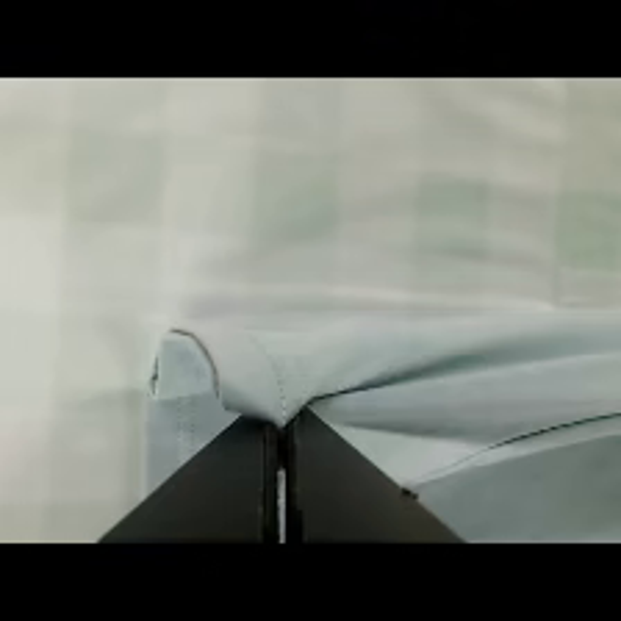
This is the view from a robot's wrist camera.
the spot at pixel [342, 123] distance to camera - 30.1 cm
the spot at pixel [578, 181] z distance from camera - 33.2 cm
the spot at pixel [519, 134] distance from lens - 32.4 cm
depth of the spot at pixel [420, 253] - 31.2 cm
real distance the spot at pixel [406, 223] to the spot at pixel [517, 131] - 7.4 cm
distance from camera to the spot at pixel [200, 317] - 28.7 cm
